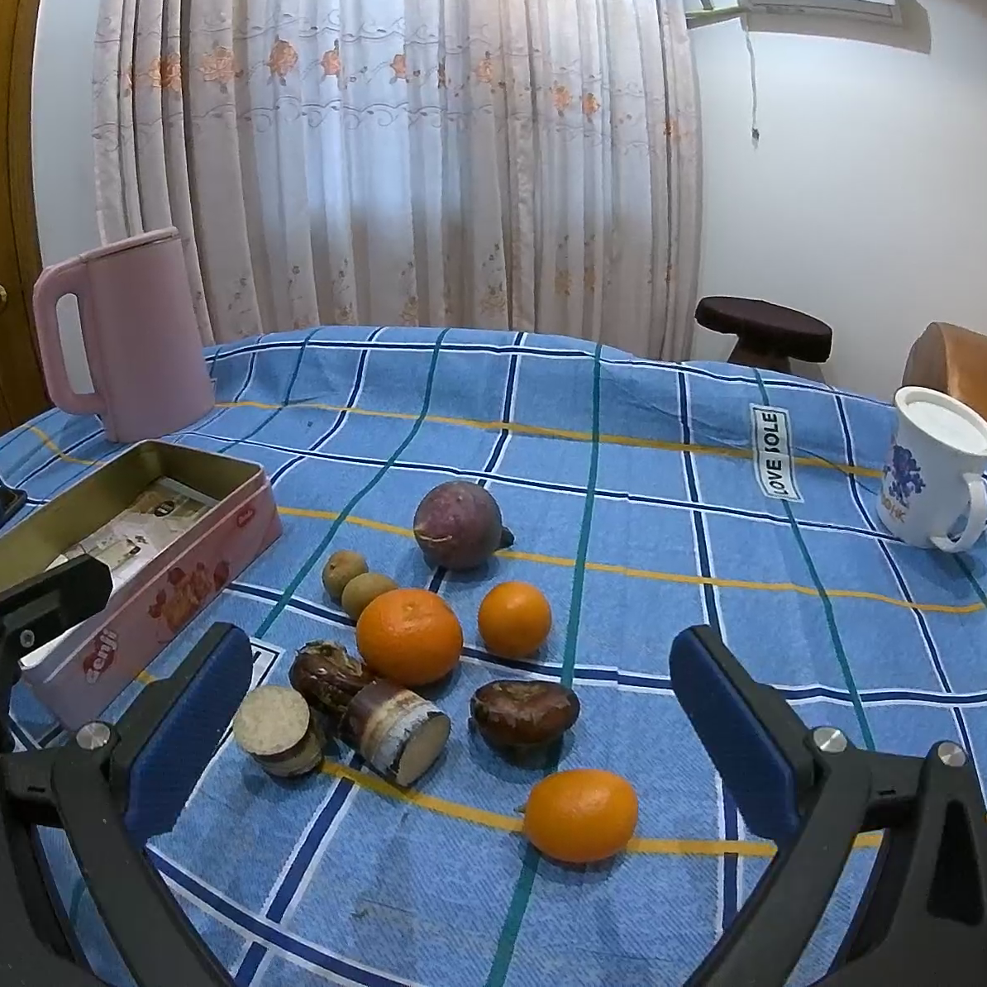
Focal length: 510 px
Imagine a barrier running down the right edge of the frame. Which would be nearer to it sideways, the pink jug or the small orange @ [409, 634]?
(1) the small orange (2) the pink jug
1
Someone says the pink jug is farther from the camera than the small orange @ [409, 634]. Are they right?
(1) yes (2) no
1
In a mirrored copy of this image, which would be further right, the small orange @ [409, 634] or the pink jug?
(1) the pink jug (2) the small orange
1
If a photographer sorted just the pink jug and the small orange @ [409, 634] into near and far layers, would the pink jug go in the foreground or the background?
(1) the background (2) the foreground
1
